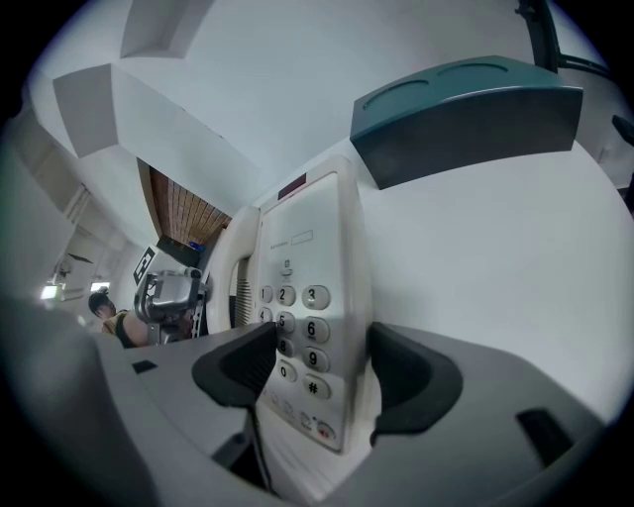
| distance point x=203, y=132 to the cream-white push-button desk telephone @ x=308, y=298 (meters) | 0.507 |
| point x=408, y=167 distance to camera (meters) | 0.112 |
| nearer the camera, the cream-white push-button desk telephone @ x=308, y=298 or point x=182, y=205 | cream-white push-button desk telephone @ x=308, y=298 |
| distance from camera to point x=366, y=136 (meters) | 0.096 |
